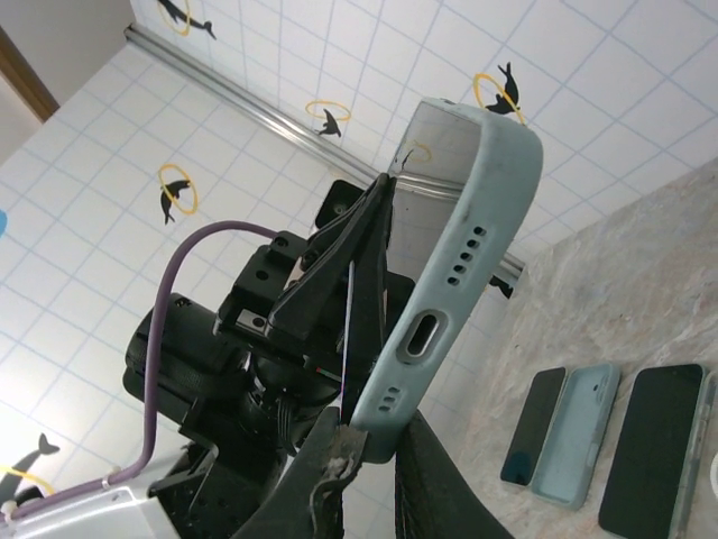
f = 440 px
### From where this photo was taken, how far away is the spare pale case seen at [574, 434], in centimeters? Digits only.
45.0

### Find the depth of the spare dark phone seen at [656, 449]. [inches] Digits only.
13.5

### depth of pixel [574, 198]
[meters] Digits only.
0.694

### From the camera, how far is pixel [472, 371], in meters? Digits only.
0.867

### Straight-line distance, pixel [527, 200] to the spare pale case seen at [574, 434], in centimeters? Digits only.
46.7

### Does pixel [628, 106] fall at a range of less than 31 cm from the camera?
Nope

